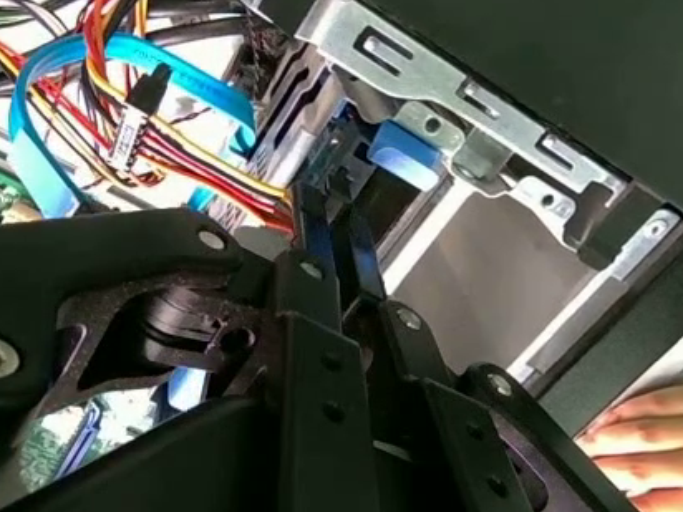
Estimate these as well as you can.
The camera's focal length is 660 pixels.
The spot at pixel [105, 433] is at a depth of 14 inches.
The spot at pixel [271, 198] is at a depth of 6 inches.
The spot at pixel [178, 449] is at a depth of 3 inches.
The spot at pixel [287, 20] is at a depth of 5 inches.
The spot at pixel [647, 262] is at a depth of 7 inches.
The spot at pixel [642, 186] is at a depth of 6 inches.
